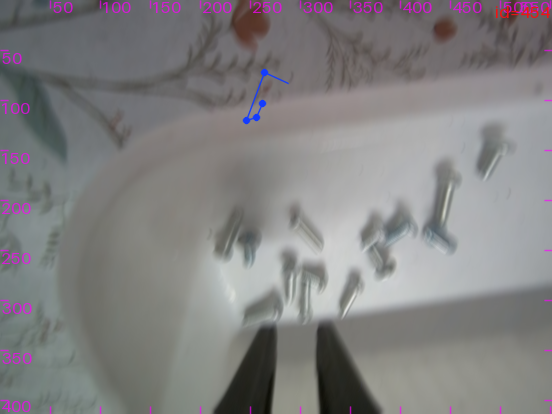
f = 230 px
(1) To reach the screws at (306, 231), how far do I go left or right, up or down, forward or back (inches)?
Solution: Right 0.1 inches, up 0.9 inches, forward 1.5 inches
